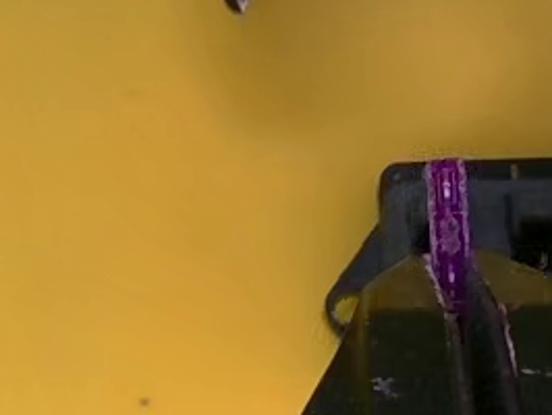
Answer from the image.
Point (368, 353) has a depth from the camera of 7 cm.
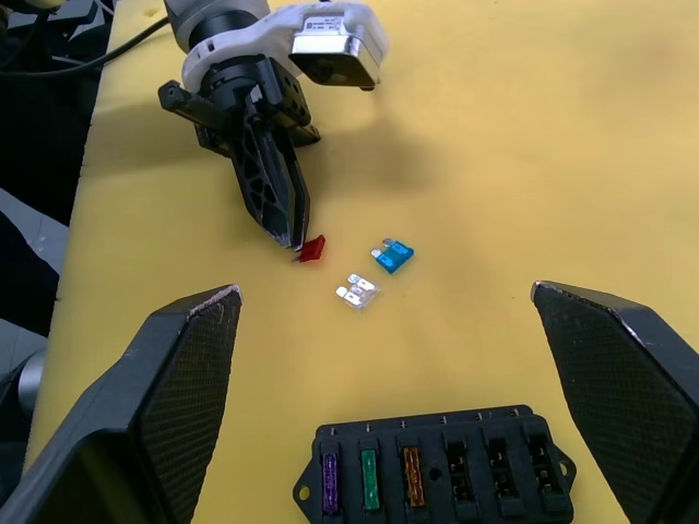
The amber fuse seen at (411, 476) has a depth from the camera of 15 cm.
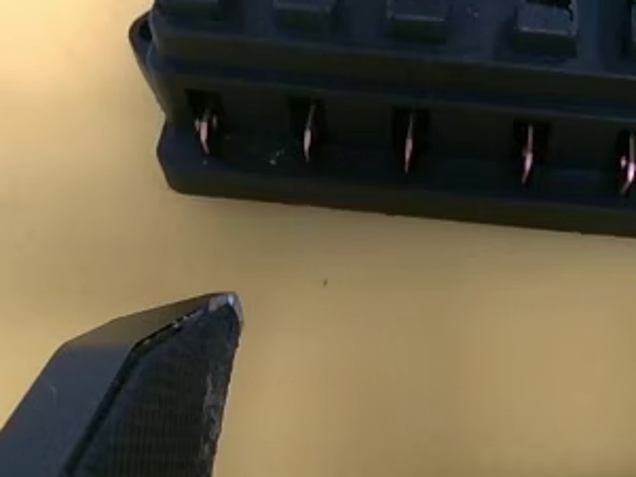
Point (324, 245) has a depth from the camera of 13 cm.
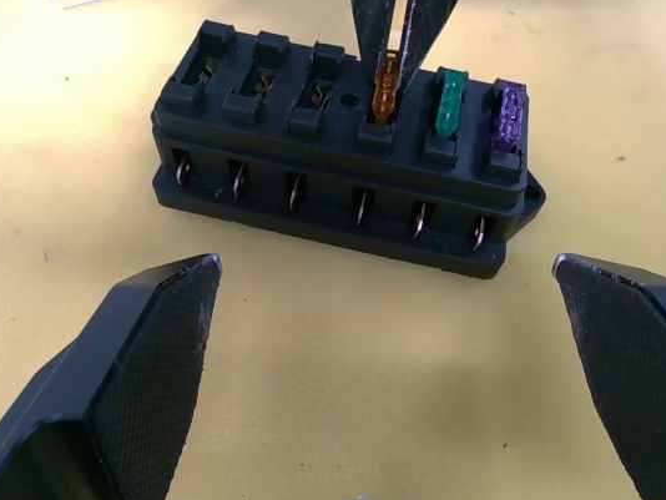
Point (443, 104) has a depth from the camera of 11 cm.
